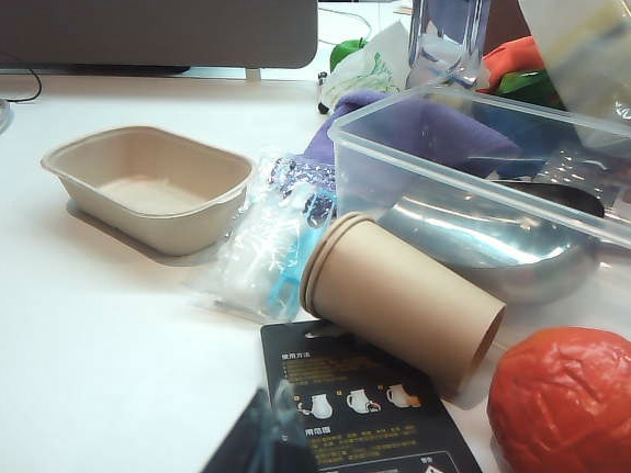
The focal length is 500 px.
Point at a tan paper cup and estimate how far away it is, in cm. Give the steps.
Position in the image: (369, 281)
Edge pixels: (316, 250), (483, 356)
Span in the image = sqrt((483 - 316)^2 + (356 - 250)^2) = 198 px
Actual span ≈ 10.5 cm
Depth = focal length * actual span / span in the image = 500 * 10.5 / 198 = 26.5 cm
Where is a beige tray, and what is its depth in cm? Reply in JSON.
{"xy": [171, 190], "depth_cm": 47.6}
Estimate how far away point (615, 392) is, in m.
0.193
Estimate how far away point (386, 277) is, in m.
0.271
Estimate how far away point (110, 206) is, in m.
0.379
